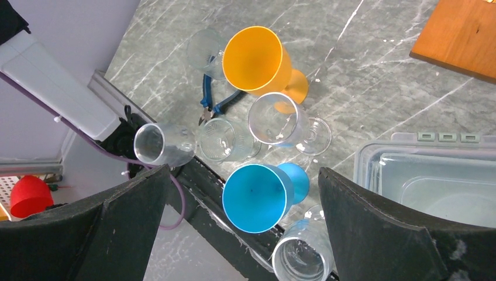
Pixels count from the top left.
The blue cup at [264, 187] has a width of 8.5 cm.
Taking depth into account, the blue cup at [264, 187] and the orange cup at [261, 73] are 17.7 cm apart.
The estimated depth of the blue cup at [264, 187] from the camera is 39.1 cm.
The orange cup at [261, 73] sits 39.6 cm from the camera.
